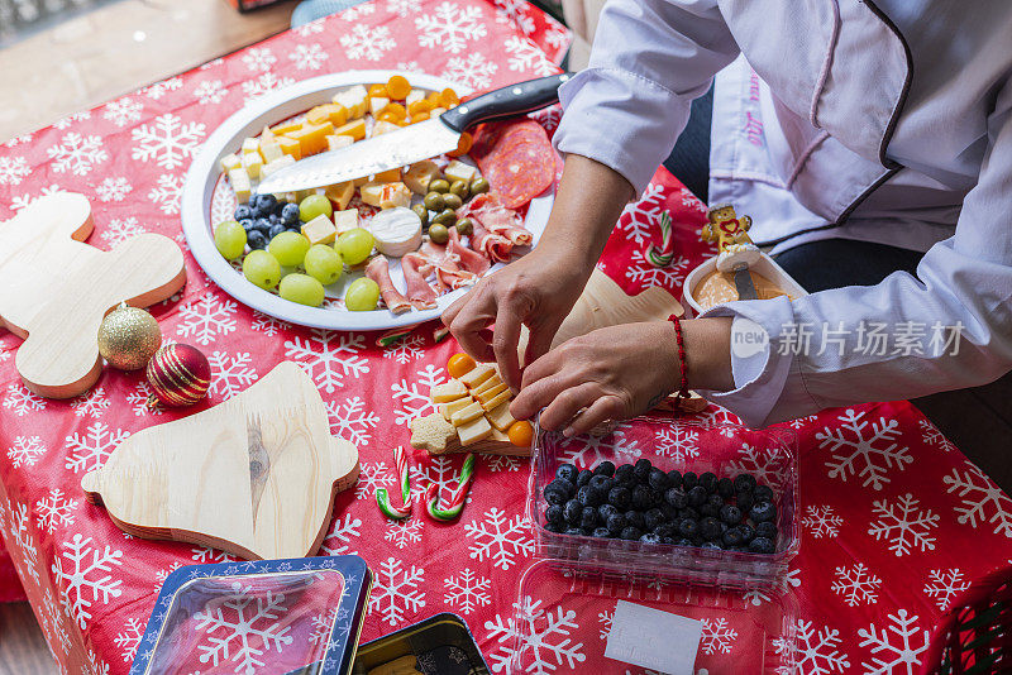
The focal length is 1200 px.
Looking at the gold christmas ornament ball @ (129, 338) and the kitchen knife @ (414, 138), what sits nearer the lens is the gold christmas ornament ball.
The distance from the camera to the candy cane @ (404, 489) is 34.3 inches.
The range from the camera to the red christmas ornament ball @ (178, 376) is 34.6 inches.
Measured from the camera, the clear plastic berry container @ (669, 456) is 34.6 inches away.
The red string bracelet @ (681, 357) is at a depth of 33.9 inches.
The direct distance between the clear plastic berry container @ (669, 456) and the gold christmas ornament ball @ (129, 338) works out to 16.1 inches.
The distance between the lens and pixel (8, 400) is 35.8 inches.
